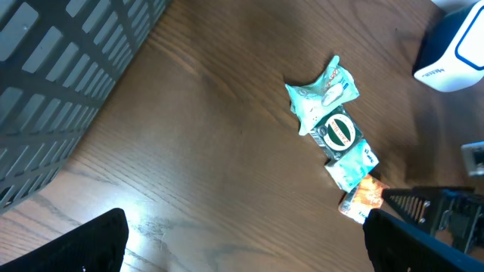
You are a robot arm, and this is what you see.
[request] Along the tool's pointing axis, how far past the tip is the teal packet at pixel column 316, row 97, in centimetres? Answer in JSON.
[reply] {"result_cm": 26.9}
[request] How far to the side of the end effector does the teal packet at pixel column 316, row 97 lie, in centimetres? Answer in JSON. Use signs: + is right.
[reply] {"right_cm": 10.3}
